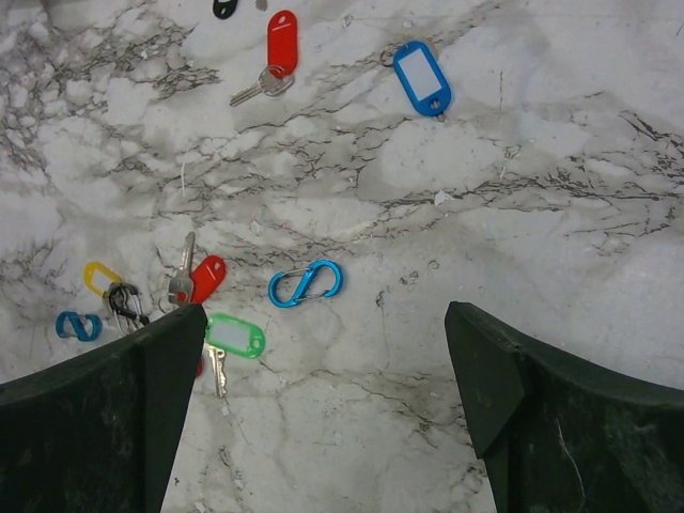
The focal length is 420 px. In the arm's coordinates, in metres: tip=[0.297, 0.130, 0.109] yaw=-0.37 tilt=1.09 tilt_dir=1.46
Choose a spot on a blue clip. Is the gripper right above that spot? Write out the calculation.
Blue clip: at (300, 296)
Where the gripper would land: (402, 314)
Gap right in the image ≈ -0.062 m
Gap up in the image ≈ 0.011 m
Image right, in the arm's axes = (cos(yaw), sin(yaw)) = (cos(-0.37), sin(-0.37)) = (0.932, -0.362)
Image up, in the arm's axes = (-sin(yaw), cos(yaw)) = (0.362, 0.932)
Move = gap right · image right + gap up · image up = -0.062 · (0.932, -0.362) + 0.011 · (0.362, 0.932) = (-0.054, 0.033) m
Target = tip + move = (0.297, 0.130) + (-0.054, 0.033) = (0.243, 0.163) m
Length of the move = √((-0.054)² + 0.033²) = 0.063 m
Lined up (within 0.02 m)? 0.063 ≥ 0.02, so no
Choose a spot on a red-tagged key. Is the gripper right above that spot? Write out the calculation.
Red-tagged key: at (283, 52)
Where the gripper would land: (402, 314)
Gap right in the image ≈ -0.074 m
Gap up in the image ≈ 0.175 m
Image right, in the arm's axes = (cos(yaw), sin(yaw)) = (cos(-0.37), sin(-0.37)) = (0.932, -0.362)
Image up, in the arm's axes = (-sin(yaw), cos(yaw)) = (0.362, 0.932)
Move = gap right · image right + gap up · image up = -0.074 · (0.932, -0.362) + 0.175 · (0.362, 0.932) = (-0.006, 0.190) m
Target = tip + move = (0.297, 0.130) + (-0.006, 0.190) = (0.291, 0.320) m
Length of the move = √((-0.006)² + 0.190²) = 0.190 m
Lined up (within 0.02 m)? 0.190 ≥ 0.02, so no
